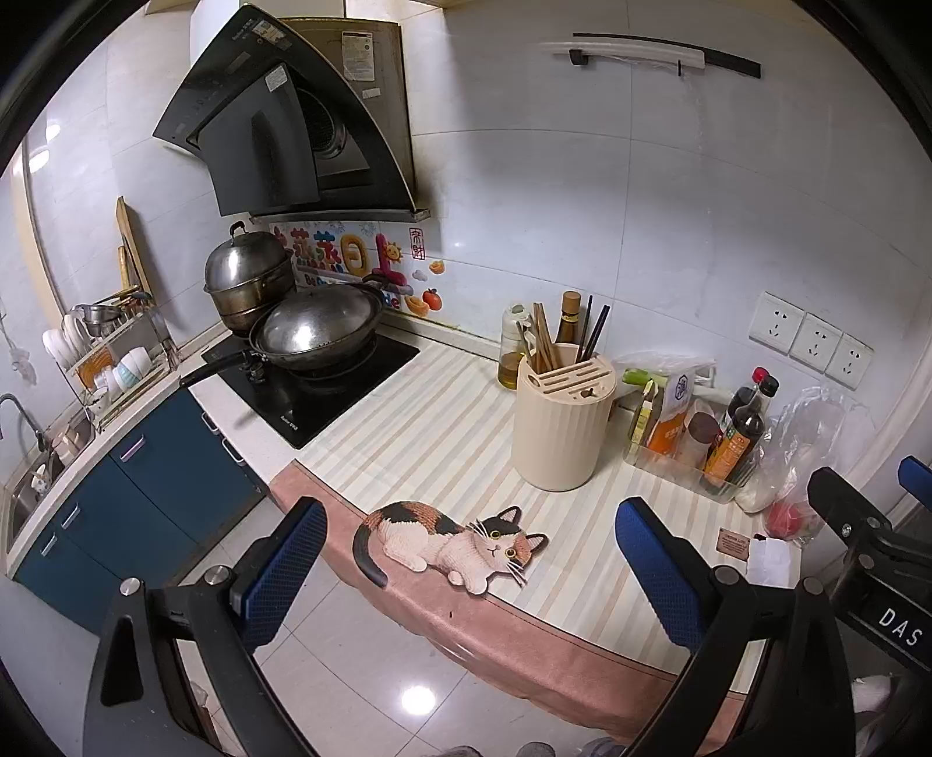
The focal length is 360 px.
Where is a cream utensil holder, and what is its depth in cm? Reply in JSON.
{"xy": [562, 420], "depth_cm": 44.9}
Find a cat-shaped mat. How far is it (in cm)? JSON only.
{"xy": [448, 538], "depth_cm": 50.1}
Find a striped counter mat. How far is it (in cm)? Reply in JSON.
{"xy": [407, 420], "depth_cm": 68.7}
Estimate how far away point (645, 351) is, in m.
0.60
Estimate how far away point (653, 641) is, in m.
0.35
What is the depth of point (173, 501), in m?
0.93
